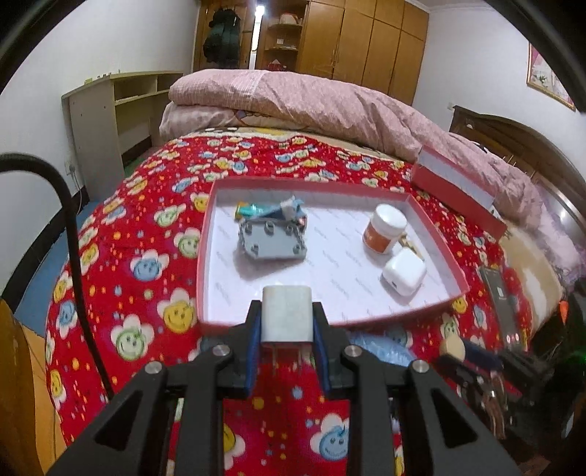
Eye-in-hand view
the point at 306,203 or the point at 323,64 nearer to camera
The point at 306,203.

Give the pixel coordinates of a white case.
405,273

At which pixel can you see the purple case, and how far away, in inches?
I can't answer that: there isn't a purple case in the photo.

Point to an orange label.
377,240

